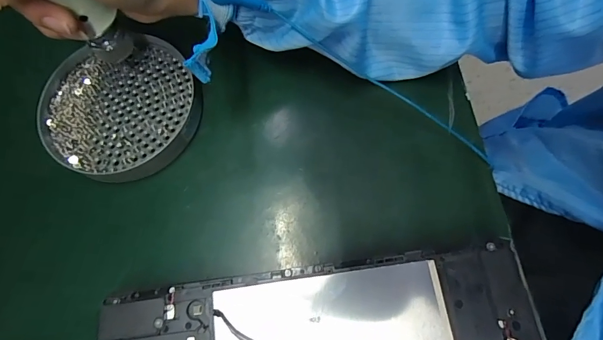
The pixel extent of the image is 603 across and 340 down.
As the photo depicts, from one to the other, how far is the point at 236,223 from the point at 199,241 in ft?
0.089

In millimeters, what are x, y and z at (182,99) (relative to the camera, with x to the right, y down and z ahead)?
(-90, -53, 280)

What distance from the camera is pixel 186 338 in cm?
21.3

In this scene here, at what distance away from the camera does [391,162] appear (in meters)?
0.272

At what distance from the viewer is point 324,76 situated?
0.286 m

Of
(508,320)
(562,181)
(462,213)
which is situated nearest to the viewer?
(508,320)

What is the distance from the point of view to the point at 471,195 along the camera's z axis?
255 mm

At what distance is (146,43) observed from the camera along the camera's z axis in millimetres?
299

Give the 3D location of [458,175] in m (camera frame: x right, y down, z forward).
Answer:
(0.109, 0.004, 0.260)

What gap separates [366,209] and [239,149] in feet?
0.338

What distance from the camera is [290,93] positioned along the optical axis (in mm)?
286

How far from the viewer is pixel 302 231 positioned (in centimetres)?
25.8

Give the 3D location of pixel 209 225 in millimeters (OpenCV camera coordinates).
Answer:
(-64, 39, 261)

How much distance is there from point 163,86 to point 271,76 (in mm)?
84

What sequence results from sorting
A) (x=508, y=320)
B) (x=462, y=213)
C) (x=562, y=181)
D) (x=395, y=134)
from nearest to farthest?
1. (x=508, y=320)
2. (x=462, y=213)
3. (x=395, y=134)
4. (x=562, y=181)

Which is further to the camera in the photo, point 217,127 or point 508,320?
point 217,127

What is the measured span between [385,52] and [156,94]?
0.569ft

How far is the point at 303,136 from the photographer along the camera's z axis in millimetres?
281

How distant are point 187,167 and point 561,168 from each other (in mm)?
330

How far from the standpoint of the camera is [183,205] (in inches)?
10.49

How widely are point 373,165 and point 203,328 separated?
15.5 cm

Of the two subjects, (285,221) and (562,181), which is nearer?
(285,221)

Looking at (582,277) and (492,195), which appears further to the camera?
(582,277)
